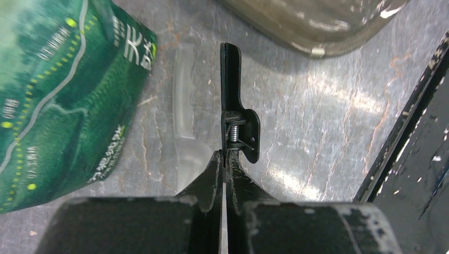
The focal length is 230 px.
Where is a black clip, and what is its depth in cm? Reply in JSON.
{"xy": [240, 121], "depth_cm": 13.5}
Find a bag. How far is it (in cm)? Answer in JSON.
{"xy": [78, 48], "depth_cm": 17.0}
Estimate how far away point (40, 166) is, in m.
0.188
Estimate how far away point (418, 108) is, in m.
0.285
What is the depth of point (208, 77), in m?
0.291
